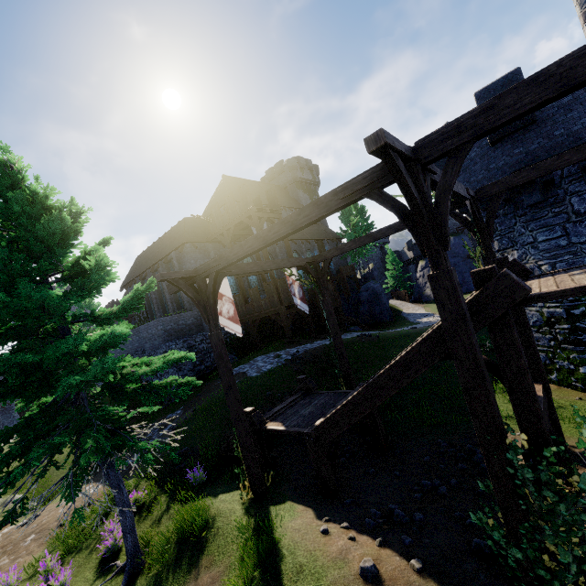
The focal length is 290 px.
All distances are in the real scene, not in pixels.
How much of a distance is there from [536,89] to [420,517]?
793 cm

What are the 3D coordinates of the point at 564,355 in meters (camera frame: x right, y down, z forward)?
(10.33, 2.39, 11.15)

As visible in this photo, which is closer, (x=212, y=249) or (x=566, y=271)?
(x=566, y=271)

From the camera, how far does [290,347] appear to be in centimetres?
2141

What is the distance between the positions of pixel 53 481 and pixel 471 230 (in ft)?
78.1

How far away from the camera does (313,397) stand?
11281mm

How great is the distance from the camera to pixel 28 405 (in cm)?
794

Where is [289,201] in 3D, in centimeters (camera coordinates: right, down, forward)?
(-49, -1386, 4456)

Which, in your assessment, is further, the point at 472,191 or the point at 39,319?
the point at 472,191

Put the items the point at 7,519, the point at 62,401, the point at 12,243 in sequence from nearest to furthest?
the point at 7,519 < the point at 62,401 < the point at 12,243

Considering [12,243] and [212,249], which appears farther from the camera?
[212,249]

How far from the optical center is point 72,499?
218 inches

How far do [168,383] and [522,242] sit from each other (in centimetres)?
1367

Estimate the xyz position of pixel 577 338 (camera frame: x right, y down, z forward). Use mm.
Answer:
(10234, 1631, 10547)

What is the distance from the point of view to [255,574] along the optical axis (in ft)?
18.3

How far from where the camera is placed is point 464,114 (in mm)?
3811

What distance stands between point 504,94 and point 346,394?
9.39 meters

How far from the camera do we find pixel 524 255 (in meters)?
11.6

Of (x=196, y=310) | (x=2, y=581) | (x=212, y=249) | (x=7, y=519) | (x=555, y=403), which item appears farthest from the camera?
(x=212, y=249)

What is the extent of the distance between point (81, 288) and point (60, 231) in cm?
139

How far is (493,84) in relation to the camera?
32.9 ft

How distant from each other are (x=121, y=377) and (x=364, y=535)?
630 cm

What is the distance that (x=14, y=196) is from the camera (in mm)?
6645
